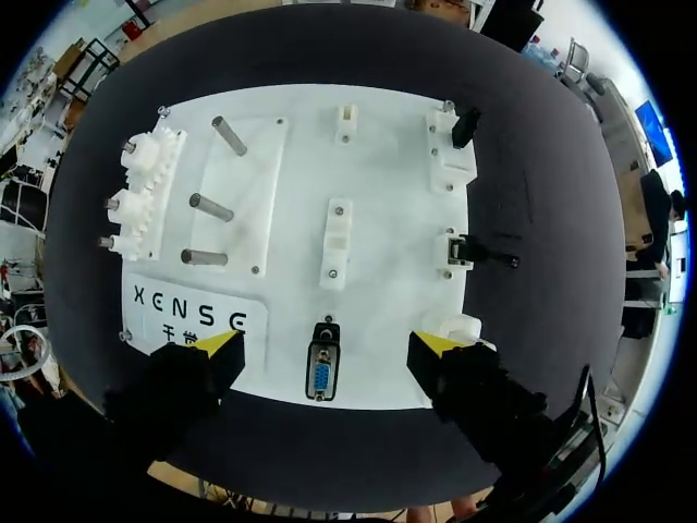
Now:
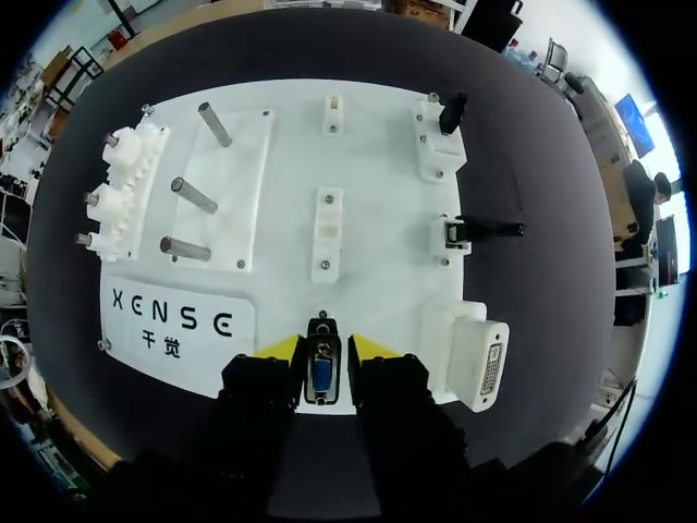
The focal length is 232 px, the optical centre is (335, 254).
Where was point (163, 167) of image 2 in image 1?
[181, 172]
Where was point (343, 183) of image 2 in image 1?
[353, 194]
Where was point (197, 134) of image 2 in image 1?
[213, 141]
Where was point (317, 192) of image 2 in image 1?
[328, 203]
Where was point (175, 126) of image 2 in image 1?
[192, 131]
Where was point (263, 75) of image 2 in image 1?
[277, 79]
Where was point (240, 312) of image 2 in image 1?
[253, 312]
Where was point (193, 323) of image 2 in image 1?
[210, 320]
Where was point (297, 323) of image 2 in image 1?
[306, 324]
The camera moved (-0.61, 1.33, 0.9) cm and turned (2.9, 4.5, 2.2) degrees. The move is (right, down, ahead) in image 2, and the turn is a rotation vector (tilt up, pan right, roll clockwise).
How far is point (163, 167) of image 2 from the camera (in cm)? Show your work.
In image 1: (181, 172)
Lens distortion: too large to triangulate
Depth by eye ≈ 13.8 cm
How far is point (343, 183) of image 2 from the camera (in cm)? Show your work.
In image 1: (353, 194)
Lens distortion: small
Corrected for the turn = (353, 194) rotated by (-2.9, -4.5, -2.2) degrees = (333, 206)
Parallax in y = 206 − 183 = 23 px
Pixels from centre = 206 − 254 = -48 px
Depth = (focal length × move down − pixels from centre × move ahead) / parallax = (232 × 1.33 − (-48) × 0.9) / 23 = (308.56 − (-43.2)) / 23 = 351.76 / 23 = 15.3 cm
